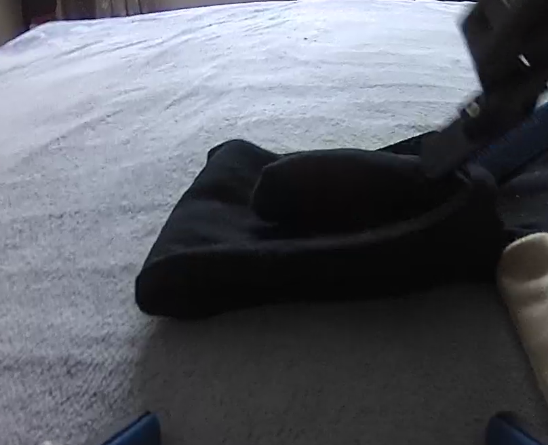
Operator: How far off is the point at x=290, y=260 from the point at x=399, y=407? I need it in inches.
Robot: Roughly 2.5 inches.
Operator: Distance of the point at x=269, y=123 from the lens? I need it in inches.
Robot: Close to 14.8 inches.
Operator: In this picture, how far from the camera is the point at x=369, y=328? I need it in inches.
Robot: Approximately 6.9 inches.
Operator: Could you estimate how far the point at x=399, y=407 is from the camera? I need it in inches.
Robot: Roughly 5.7 inches.
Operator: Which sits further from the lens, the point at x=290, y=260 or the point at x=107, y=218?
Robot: I think the point at x=107, y=218.
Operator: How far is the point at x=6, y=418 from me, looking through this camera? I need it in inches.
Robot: Maybe 5.9 inches.
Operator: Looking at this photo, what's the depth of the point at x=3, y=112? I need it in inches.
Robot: Roughly 21.9 inches from the viewpoint.
